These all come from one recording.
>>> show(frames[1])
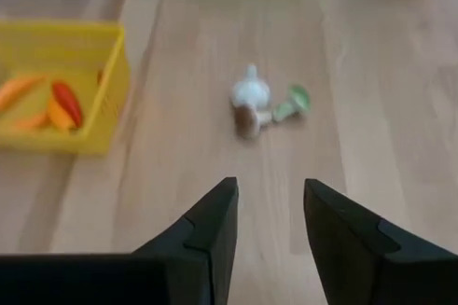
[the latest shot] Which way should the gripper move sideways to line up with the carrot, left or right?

Left

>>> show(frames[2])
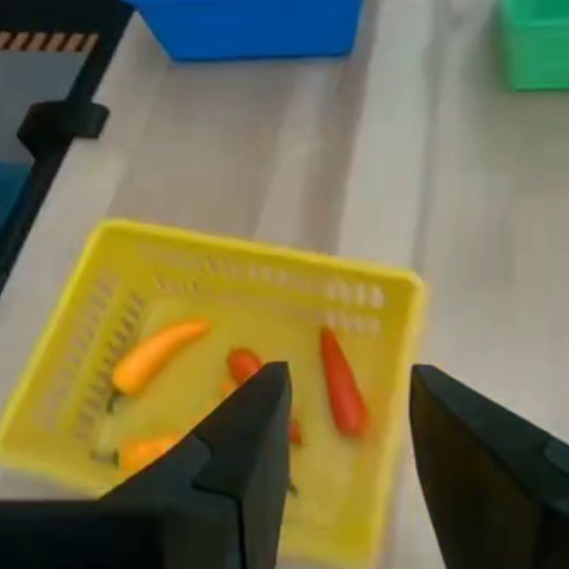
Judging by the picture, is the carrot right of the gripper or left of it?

Left

